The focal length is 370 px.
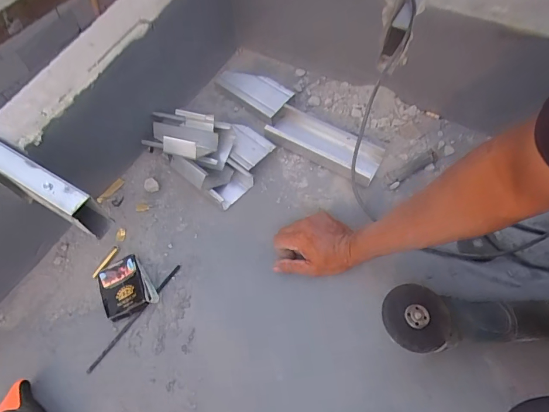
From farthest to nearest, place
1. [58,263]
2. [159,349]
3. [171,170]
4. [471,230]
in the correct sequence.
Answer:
[171,170] > [58,263] > [159,349] > [471,230]

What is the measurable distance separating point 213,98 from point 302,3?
272mm

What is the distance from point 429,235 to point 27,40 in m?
1.395

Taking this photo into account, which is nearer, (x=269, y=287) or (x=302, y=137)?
(x=269, y=287)

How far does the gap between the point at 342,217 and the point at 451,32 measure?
355 mm

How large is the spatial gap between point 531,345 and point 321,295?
1.021ft

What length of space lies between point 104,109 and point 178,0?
23.8cm

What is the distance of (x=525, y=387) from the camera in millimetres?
534

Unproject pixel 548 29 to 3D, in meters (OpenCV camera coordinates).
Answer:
(0.399, -0.258, 0.541)

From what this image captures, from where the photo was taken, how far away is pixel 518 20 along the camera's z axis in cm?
55.8

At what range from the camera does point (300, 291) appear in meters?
0.596

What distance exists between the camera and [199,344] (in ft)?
1.811

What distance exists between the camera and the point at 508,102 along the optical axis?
28.06 inches

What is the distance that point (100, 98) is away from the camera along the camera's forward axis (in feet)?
2.216

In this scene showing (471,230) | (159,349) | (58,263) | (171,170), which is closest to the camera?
(471,230)

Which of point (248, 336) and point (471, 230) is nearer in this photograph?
point (471, 230)

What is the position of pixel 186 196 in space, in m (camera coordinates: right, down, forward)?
(-0.164, -0.018, 0.688)

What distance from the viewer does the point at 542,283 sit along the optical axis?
1.908 ft

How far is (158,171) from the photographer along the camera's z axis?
0.718 meters

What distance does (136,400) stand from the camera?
0.518 metres

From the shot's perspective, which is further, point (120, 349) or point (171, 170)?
point (171, 170)

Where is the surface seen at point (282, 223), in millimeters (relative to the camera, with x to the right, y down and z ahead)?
(15, 32, 654)

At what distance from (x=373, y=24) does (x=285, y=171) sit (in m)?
0.523
